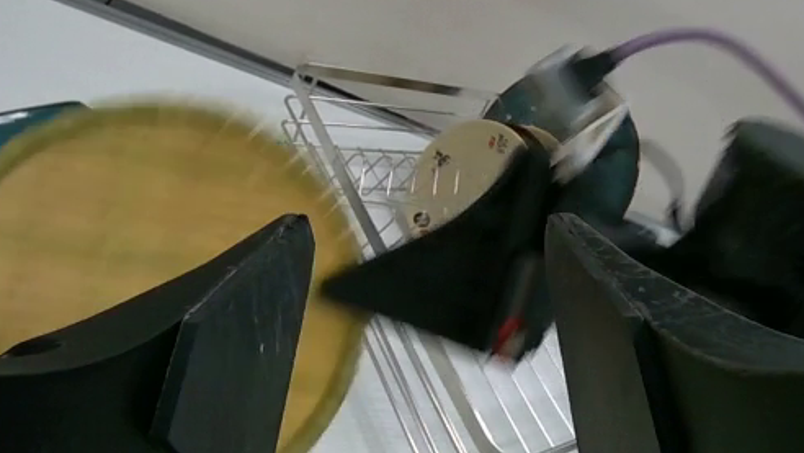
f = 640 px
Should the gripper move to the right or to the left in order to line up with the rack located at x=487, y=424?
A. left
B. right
B.
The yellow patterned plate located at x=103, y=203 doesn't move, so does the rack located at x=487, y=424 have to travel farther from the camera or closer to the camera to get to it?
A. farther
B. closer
B.
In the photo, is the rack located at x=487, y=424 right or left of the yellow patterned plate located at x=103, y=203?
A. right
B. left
A.
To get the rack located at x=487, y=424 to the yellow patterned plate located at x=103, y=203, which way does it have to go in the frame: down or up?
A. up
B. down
A.
